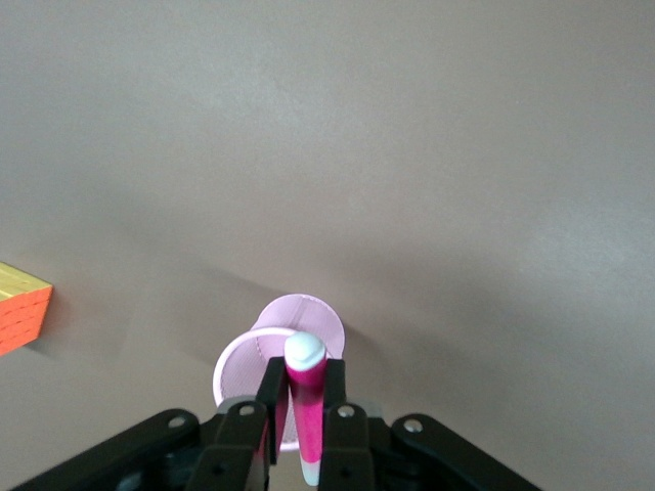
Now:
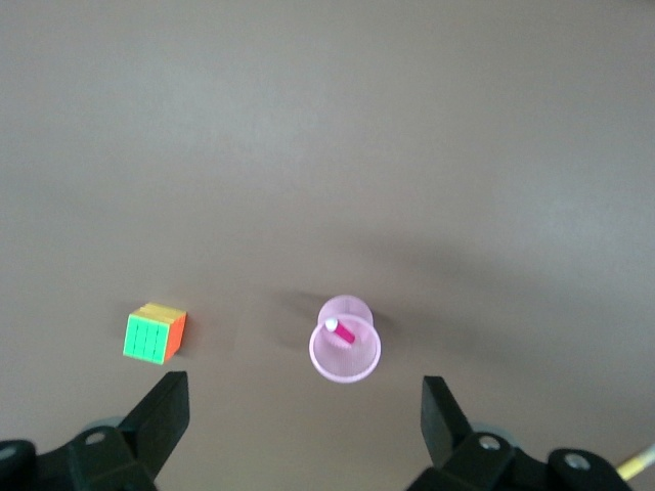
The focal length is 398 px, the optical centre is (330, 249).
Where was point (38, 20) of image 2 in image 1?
out of view
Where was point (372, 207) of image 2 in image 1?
[370, 152]
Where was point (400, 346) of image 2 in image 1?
[385, 389]
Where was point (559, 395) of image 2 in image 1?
out of view
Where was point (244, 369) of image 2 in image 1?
[134, 387]
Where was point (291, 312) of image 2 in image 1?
[216, 309]
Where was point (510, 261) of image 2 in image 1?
[590, 278]
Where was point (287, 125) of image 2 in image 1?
out of view
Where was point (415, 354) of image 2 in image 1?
[406, 406]
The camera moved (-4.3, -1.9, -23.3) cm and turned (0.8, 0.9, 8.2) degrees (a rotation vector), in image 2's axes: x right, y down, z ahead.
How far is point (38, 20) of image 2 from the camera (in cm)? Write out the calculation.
In image 1: out of view, so can't triangulate
Depth ≈ 54.8 cm
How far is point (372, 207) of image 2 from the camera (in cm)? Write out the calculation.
In image 1: (370, 152)
Lens distortion: small
Without the rotation = (370, 152) rotated by (-0.8, -0.9, -8.2) degrees = (350, 154)
Shift in y = 154 − 207 = -53 px
Pixels from centre = 154 − 249 = -95 px
Depth = (focal length × move down − pixels from centre × move ahead) / shift = (398 × (-1.9) − (-95) × (-23.3)) / (-53) = (-756.2 − 2213.5) / (-53) = -2969.7 / (-53) = 56.0 cm
